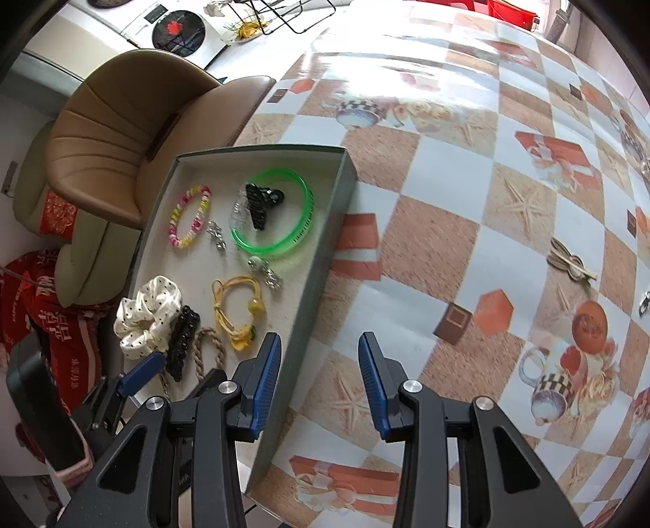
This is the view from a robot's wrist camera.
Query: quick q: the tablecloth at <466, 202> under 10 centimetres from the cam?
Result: no
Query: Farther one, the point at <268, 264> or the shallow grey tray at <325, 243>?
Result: the point at <268, 264>
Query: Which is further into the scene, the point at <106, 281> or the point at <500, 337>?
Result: the point at <106, 281>
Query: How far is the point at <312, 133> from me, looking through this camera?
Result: around 21.3 centimetres
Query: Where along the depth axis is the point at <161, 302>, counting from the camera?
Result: around 22.0 centimetres
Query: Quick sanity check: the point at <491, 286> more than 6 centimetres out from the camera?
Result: yes
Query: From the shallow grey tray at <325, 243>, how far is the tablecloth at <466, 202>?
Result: around 11.2 centimetres
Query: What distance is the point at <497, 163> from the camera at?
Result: around 15.0 centimetres
